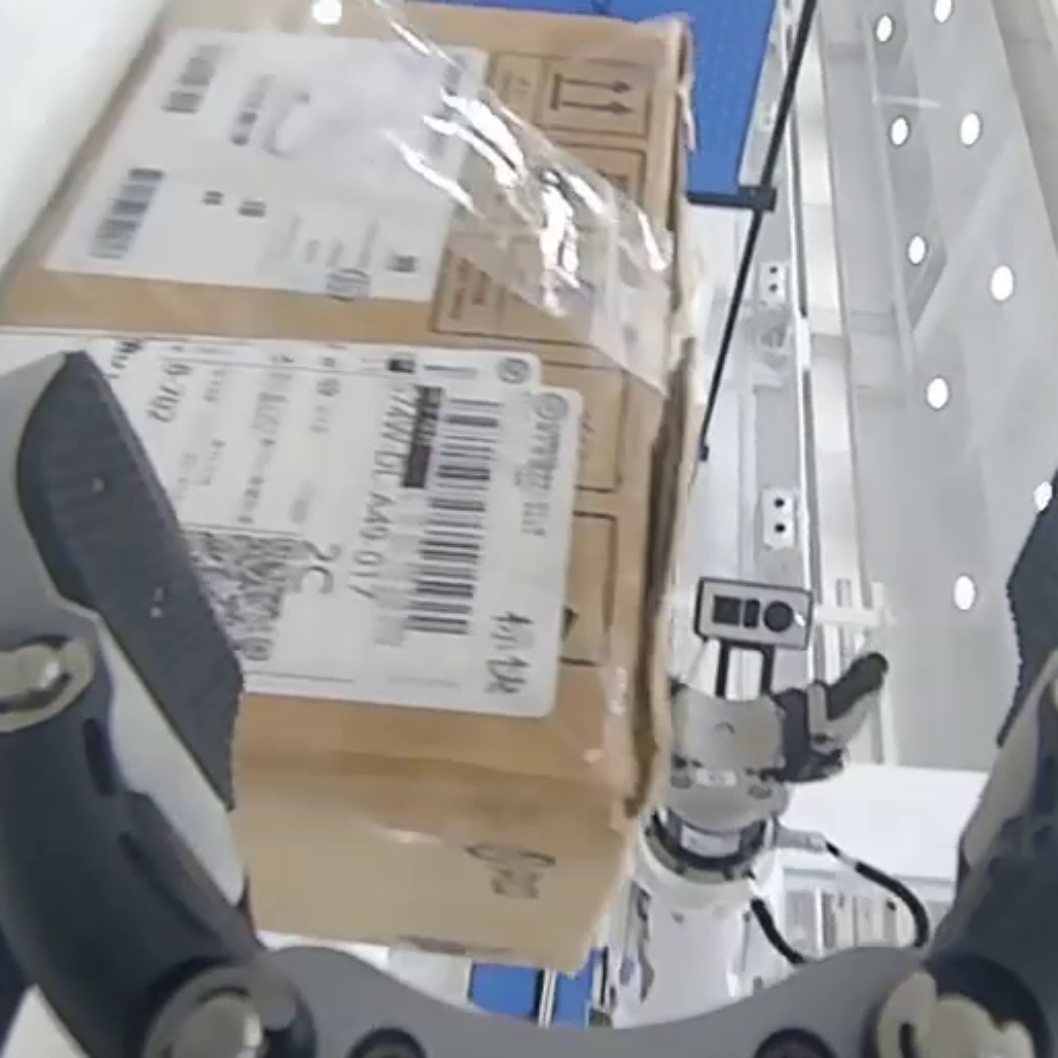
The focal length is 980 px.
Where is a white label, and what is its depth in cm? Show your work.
Pixel: (301, 163)
Endpoints: (109, 144), (457, 177)
Apparent span = √((457 − 109)² + (177 − 144)²) = 350 px
Actual span ≈ 9.9 cm
Depth = focal length × actual span ÷ apparent span = 980 × 9.9 ÷ 350 = 27.7 cm
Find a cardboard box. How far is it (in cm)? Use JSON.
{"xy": [457, 797], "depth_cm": 18.0}
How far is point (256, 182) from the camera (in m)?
0.261
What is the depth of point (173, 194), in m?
0.257
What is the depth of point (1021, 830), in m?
0.076
